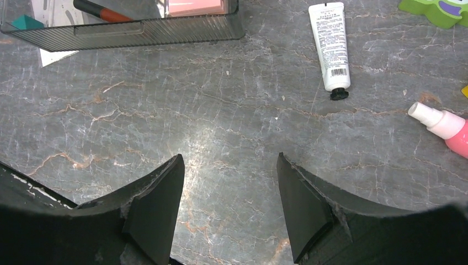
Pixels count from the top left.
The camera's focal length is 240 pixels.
1. If the image is given a quarter turn clockwise, would the white tube end up above or below the green owl?
above
2. When a scanner sweeps this picture from top to bottom, does it reach the white tube earlier than the pink spray bottle at (447, 125)?
yes
3. After flipping this image so top swaps with bottom, is the white tube on the right or left?
right
4. Would the green owl be left of centre in a horizontally flipped copy of this image?
yes
5. If the photo were rotated 90 degrees clockwise, which would be further left: the pink spray bottle at (447, 125) or the green owl?
the pink spray bottle
